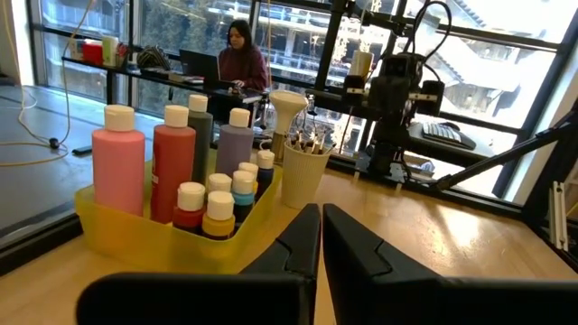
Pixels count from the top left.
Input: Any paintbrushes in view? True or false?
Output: true
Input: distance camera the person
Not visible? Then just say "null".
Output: 2.368 m
